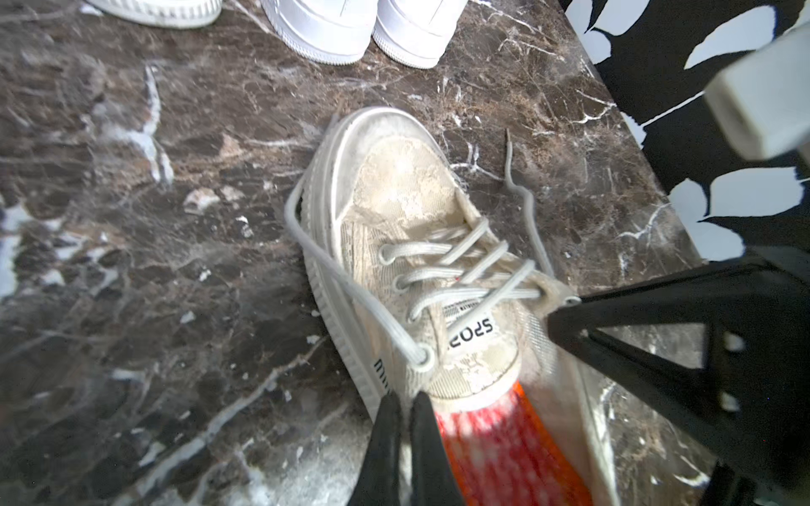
Q1. Would you say the shoe @ (325,28) is less than 160 millimetres from the gripper's fingertips? Answer yes or no.
A1. No

